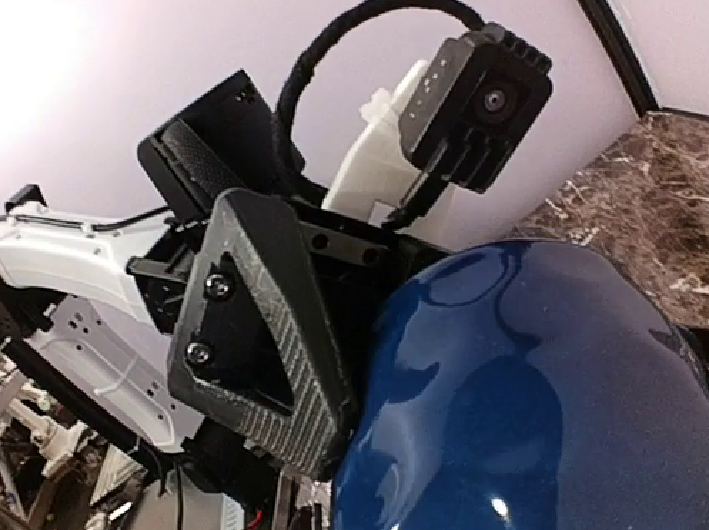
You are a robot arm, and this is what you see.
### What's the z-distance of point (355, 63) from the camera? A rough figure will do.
Its depth is about 59 cm.

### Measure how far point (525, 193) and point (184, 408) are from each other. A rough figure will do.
Roughly 53 cm.

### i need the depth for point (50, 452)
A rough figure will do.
Roughly 113 cm.

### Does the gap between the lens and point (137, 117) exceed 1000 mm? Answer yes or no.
No.

